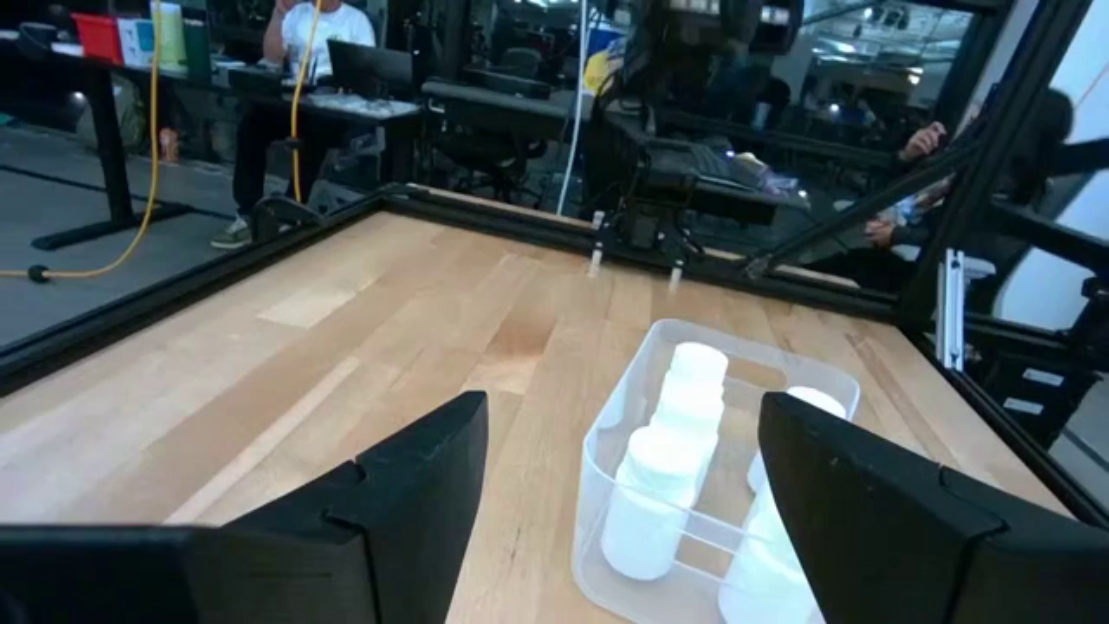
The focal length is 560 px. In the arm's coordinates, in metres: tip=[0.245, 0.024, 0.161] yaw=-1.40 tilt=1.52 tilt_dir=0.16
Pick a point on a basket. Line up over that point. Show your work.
Basket: pixel (590, 503)
Spot straight below the gripper: below the image
Error right in the image ~ 0.027 m
Error up in the image ~ 0.110 m
Image right, in the arm's axes = (cos(yaw), sin(yaw)) = (cos(-1.40), sin(-1.40)) = (0.170, -0.985)
Image up, in the arm's axes = (-sin(yaw), cos(yaw)) = (0.985, 0.170)
Move = error right * image right + error up * image up = 0.027 * (0.170, -0.985) + 0.110 * (0.985, 0.170) = (0.113, -0.008) m
New position = tip + move = (0.245, 0.024) + (0.113, -0.008) = (0.358, 0.016) m
Distance to move = sqrt(0.113**2 + (-0.008)**2) = 0.113 m
Lined up before the move (within 0.02 m)? 0.113 >= 0.02, so no
